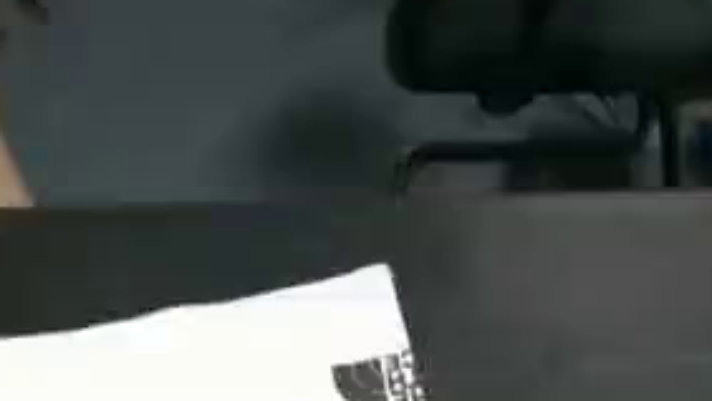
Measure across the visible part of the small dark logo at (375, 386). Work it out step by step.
Physical span ~ 2.5 cm
Opposite edges: (342, 394), (418, 378)
Apparent span = sqrt((418 - 342)**2 + (394 - 378)**2) = 78 px
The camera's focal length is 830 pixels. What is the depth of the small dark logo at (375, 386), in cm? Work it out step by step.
Distance from the camera = focal length * physical span / apparent span = 830 * 2.5 / 78 = 26.6 cm
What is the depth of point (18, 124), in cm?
230.3
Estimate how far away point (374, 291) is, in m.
0.296
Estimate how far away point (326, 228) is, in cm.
33.2
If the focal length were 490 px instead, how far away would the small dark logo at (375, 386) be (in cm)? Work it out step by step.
Distance from the camera = focal length * physical span / apparent span = 490 * 2.5 / 78 = 15.7 cm
